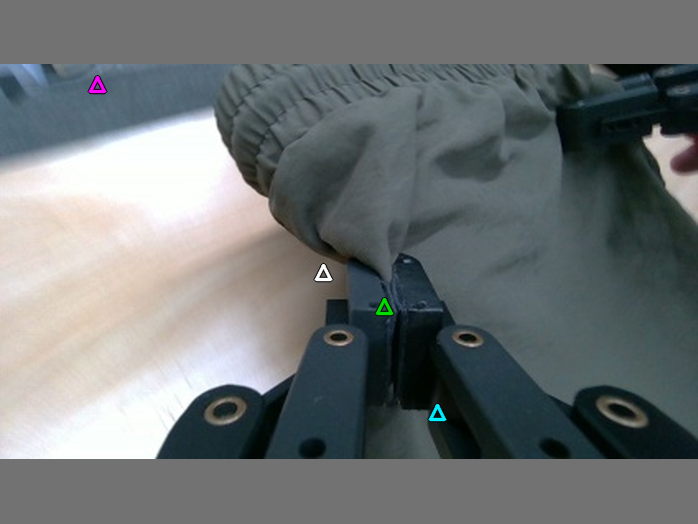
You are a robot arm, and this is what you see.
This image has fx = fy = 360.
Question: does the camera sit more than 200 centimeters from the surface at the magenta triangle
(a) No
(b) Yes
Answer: (a) No

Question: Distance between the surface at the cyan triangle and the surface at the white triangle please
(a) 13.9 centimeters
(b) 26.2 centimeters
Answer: (a) 13.9 centimeters

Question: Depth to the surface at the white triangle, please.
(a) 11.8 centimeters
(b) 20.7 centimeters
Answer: (b) 20.7 centimeters

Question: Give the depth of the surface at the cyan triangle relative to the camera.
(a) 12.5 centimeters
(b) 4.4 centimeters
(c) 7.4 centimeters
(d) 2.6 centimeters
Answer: (c) 7.4 centimeters

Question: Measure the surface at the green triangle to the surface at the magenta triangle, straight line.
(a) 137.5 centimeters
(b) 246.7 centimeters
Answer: (a) 137.5 centimeters

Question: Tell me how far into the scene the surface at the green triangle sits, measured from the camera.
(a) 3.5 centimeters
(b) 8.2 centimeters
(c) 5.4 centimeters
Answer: (b) 8.2 centimeters

